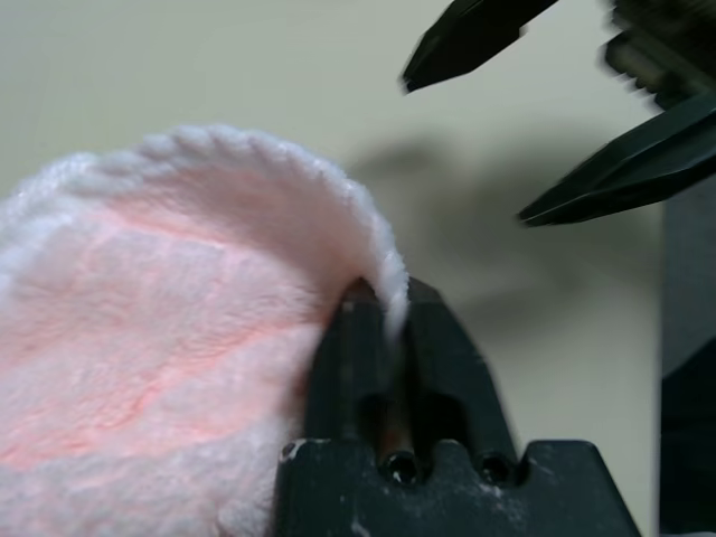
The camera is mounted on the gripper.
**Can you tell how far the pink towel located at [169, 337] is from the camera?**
11.9 cm

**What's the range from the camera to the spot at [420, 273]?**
17.2 cm

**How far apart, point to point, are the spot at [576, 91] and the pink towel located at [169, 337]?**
24.6 cm

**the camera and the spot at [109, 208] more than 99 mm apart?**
yes

